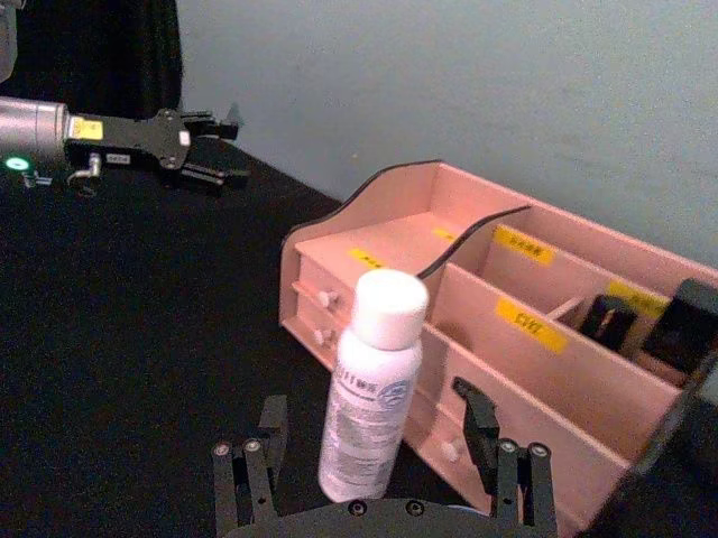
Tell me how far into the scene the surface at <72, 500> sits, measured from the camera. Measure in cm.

24.7 centimetres.

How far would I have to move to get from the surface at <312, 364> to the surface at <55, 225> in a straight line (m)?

0.363 metres.

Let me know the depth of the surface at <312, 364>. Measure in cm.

36.7 centimetres.

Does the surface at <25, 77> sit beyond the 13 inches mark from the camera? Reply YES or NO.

YES.

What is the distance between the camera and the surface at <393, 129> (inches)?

23.0 inches.

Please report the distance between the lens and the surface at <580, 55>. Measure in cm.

40.2 centimetres.

